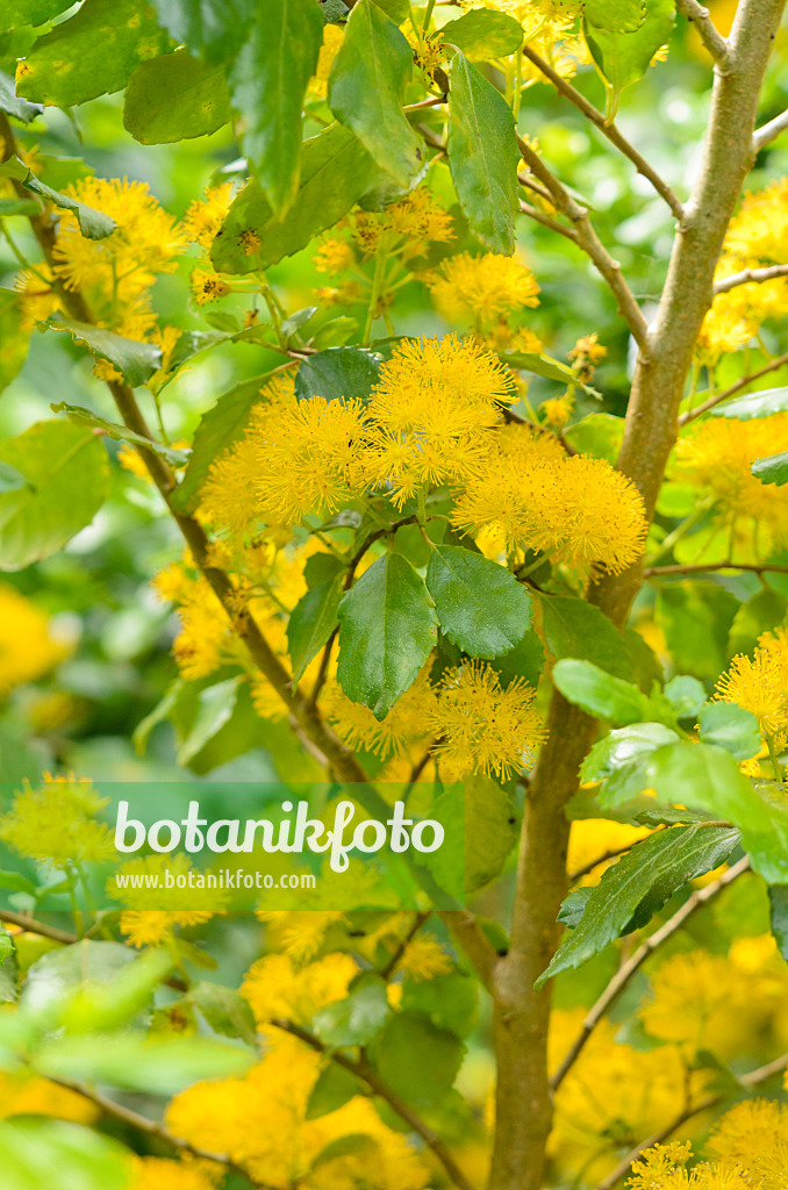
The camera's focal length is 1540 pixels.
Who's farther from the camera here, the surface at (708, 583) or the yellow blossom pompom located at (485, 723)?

The surface at (708, 583).

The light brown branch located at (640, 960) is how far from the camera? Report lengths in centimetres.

~39.1 cm.

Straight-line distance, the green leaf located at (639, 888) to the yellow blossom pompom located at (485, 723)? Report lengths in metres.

~0.048 m.

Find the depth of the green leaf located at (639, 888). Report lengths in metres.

~0.291 m.

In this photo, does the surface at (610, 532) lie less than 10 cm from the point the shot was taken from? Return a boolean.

False

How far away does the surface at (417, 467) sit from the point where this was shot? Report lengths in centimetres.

~30.9 cm.

